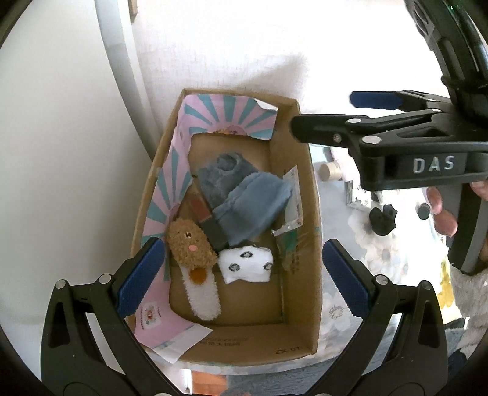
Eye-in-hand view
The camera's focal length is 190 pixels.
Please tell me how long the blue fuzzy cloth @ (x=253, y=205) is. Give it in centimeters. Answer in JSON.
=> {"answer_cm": 10.2}
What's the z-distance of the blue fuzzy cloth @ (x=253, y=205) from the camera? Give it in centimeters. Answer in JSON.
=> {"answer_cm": 22.9}
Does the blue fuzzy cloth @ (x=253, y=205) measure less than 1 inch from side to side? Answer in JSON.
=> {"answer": false}
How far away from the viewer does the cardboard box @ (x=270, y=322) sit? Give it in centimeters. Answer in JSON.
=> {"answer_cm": 21.7}
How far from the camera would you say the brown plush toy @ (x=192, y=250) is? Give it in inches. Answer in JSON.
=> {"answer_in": 8.4}
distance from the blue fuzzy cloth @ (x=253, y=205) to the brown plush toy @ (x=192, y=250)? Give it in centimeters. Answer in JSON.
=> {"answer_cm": 9.3}
